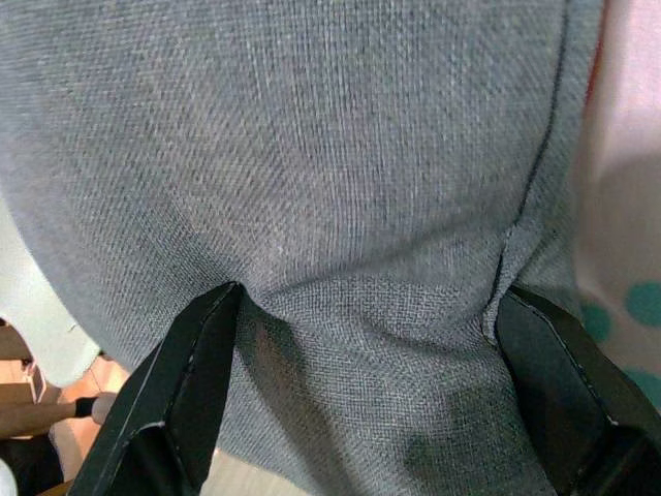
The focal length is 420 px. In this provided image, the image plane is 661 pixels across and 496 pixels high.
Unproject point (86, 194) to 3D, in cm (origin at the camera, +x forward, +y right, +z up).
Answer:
(9.1, -5.4, 1.1)

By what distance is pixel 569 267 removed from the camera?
3.54 inches

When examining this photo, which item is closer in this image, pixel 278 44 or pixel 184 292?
pixel 278 44

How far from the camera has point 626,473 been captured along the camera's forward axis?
2.74 inches

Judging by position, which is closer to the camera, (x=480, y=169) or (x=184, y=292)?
(x=480, y=169)

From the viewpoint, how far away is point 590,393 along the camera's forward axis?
6.8cm

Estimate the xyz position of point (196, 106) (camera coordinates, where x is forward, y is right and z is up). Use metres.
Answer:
(0.071, -0.023, 0.023)

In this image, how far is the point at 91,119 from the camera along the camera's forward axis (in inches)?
3.18

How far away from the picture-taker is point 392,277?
9.2cm

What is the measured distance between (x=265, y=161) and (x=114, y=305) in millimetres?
67

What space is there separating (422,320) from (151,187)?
0.064 metres

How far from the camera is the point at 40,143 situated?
0.277 ft

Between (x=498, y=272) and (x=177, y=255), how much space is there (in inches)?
2.92

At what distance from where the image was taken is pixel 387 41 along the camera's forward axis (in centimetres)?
6.2

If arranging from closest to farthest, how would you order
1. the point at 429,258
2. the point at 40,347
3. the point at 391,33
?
1. the point at 391,33
2. the point at 429,258
3. the point at 40,347

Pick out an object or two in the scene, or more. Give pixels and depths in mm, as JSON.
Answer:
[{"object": "grey fabric", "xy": [341, 186], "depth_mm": 73}]

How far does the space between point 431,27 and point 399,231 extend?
0.035 metres

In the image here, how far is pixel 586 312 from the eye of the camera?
99 millimetres
